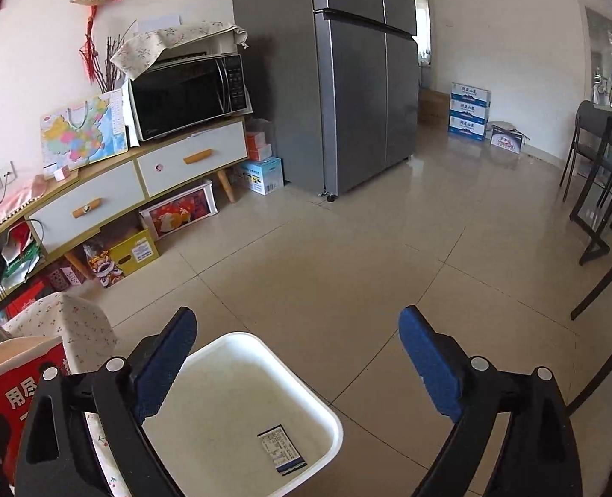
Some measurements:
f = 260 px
[request] what is distance of the spot at pixel column 323, row 434 to the camera
A) 308 mm
B) 634 mm
C) 73 mm
D) 150 mm
[reply] A
[request] what is distance of the spot at pixel column 319, row 170 to the camera
A) 638 mm
B) 1098 mm
C) 371 mm
[reply] B
[request] what is distance of the spot at pixel column 463, row 89 to the camera
A) 3716 mm
B) 983 mm
C) 1911 mm
D) 506 mm
[reply] C
[request] what is distance of the spot at pixel column 323, row 463 to the camera
A) 205 mm
B) 97 mm
C) 45 mm
[reply] A
[request] what is distance of the spot at pixel column 216, row 184 to the camera
A) 1181 mm
B) 2087 mm
C) 3688 mm
D) 668 mm
[reply] A
